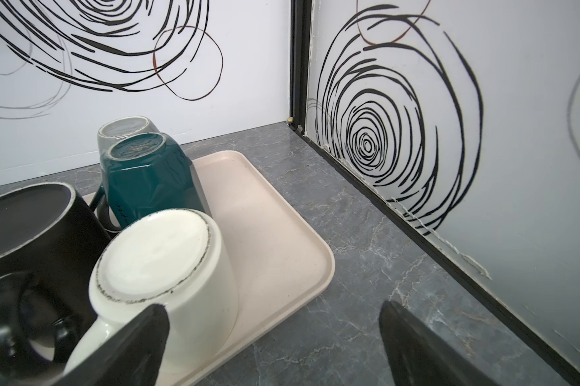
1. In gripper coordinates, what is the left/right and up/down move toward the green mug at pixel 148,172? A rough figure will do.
Left: 10cm and up: 2cm.
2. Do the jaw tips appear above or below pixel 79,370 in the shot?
Above.
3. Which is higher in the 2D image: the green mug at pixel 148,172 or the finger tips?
The green mug at pixel 148,172.
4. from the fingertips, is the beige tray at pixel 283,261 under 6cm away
No.
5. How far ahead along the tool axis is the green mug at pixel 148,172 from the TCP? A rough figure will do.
10cm.
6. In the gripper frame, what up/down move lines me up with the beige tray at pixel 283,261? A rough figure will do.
Down: 8cm.
